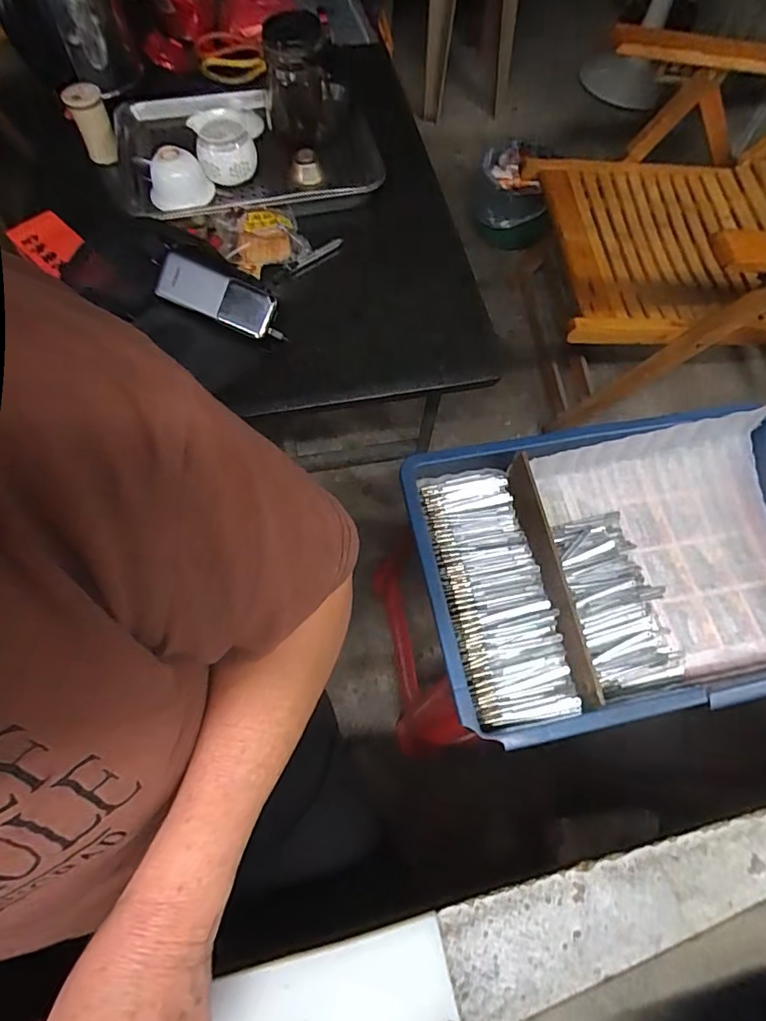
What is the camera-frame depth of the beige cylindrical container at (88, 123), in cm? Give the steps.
Edges: (76, 82), (105, 167)
Real size across the view ≈ 12.2 cm
Size in the image = √((105 - 76)² + (167 - 82)²) = 90 px
Focal length ≈ 510 px
Distance from the camera = focal length × real size / size in the image = 510 × 12.2 / 90 = 69.1 cm
